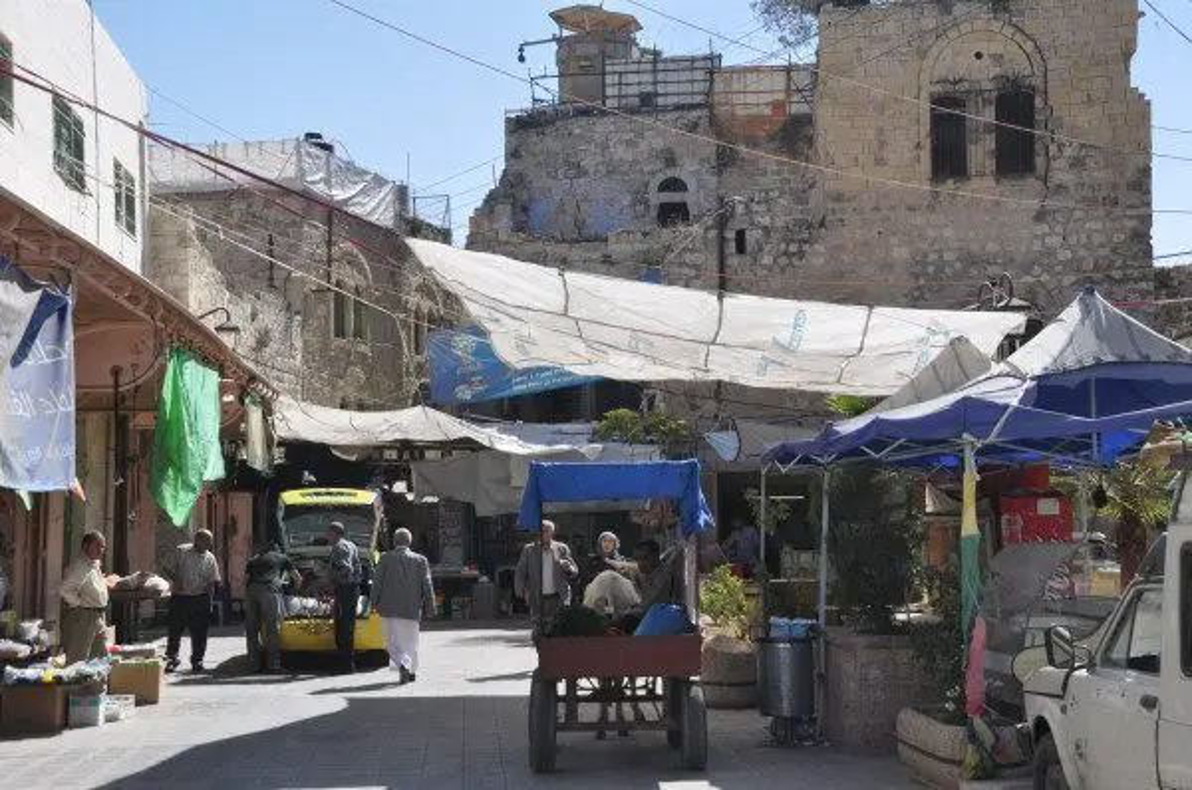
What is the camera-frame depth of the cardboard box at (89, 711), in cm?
1284.4
